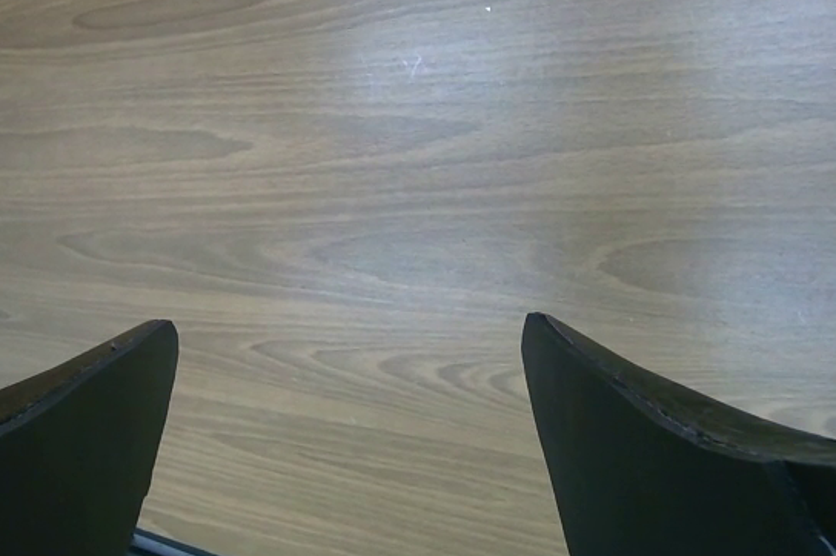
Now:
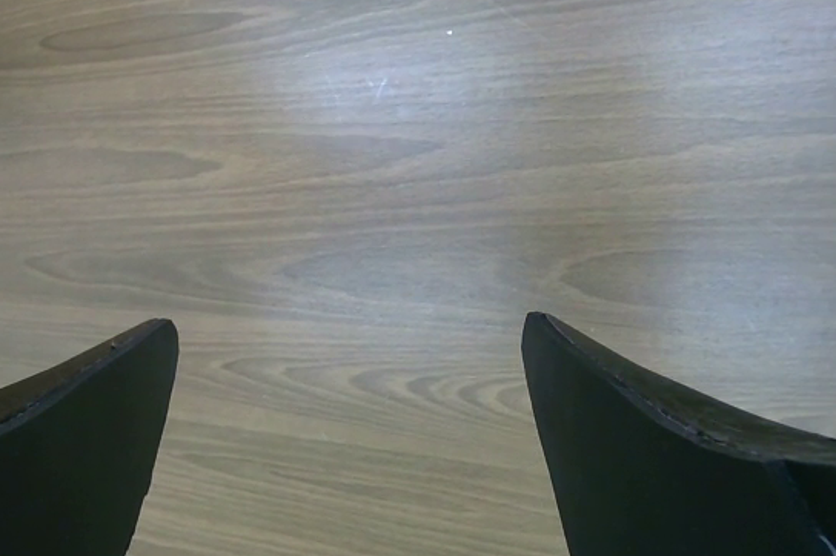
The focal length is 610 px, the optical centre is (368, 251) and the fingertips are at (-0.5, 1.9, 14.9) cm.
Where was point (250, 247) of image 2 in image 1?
[280, 229]
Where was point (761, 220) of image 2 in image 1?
[818, 208]
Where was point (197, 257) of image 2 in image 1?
[227, 238]
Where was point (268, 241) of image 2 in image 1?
[298, 223]
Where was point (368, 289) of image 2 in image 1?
[399, 273]
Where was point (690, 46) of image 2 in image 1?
[747, 22]
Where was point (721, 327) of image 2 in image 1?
[770, 321]
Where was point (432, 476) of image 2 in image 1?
[461, 464]
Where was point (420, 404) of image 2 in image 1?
[450, 391]
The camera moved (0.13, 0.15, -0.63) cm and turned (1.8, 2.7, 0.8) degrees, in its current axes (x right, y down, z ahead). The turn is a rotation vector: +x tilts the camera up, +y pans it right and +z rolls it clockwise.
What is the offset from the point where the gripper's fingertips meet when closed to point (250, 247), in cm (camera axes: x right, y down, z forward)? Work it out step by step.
Same point in image 1: (280, 229)
Lens distortion: small
With the camera's turn undone = (280, 229) rotated by (-1.8, -2.7, -0.8) degrees = (250, 250)
Parallax in y = 250 - 247 = 3 px, too small to triangulate
Estimated depth ≈ 36.2 cm
Right of the camera = (x - centre x) * depth / focal length = (250 - 368) * 36.2 / 610 = -7.0 cm
Down from the camera = (y - centre y) * depth / focal length = (247 - 251) * 36.2 / 610 = -0.2 cm
From the fingertips = (right, down, depth) - fingertips = (-7.0, -0.2, 36.2) - (-0.5, 1.9, 14.9) = (-6.5, -2.1, 21.3) cm
Between the fingers? no
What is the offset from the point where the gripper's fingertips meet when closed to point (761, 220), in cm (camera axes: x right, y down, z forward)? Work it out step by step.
Same point in image 1: (818, 208)
Lens distortion: small
With the camera's turn undone = (818, 208) rotated by (-1.8, -2.7, -0.8) degrees = (774, 222)
Parallax in x = 774 - 761 = 13 px
Pixels from centre = 774 - 368 = 406 px
Depth = (focal length * move right - pixels from centre * move ahead) / parallax = (610 * 0.13 - 406 * (-0.63)) / 13 = (79.3 - (-255.78)) / 13 = 335.08 / 13 = 25.8 cm
Right of the camera ≈ 16.8 cm
Down from the camera ≈ -1.4 cm
From the fingertips = (right, down, depth) - fingertips = (16.8, -1.4, 25.8) - (-0.5, 1.9, 14.9) = (17.3, -3.3, 10.9) cm
Between the fingers? no
